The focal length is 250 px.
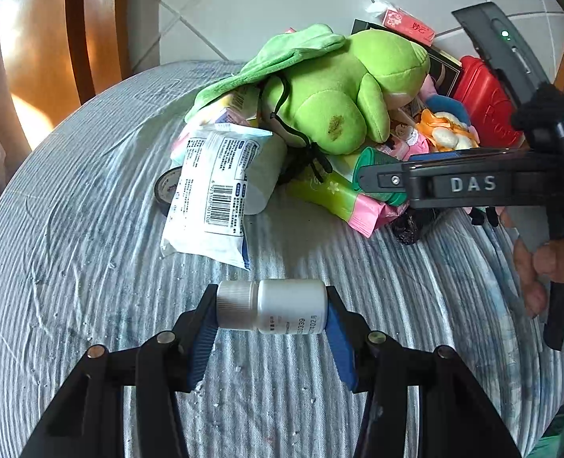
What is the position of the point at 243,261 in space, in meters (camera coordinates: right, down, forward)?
(-0.027, 0.023, 0.166)

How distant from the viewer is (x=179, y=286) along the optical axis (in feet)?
0.547

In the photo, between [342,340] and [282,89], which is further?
[282,89]

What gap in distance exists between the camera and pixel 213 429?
0.111 m

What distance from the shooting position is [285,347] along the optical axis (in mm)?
155

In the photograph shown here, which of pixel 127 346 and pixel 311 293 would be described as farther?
pixel 127 346

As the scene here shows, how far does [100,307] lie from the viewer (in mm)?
140

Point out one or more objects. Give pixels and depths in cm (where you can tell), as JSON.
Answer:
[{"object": "white packet", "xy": [210, 203], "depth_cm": 16.0}, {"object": "red case", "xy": [484, 99]}, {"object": "small white bottle", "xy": [274, 311], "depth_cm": 10.5}]

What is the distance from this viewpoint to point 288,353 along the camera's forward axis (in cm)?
15.2

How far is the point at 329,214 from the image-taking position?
235 mm

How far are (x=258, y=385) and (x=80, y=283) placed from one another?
160 mm

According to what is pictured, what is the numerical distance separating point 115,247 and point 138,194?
0.063 m

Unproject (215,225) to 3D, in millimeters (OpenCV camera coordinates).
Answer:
(-45, -2, 160)

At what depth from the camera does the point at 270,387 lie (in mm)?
136

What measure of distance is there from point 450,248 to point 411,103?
0.243 metres

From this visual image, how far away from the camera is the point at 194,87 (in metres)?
0.374

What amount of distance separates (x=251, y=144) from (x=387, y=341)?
15.0 cm

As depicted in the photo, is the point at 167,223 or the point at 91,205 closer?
the point at 167,223
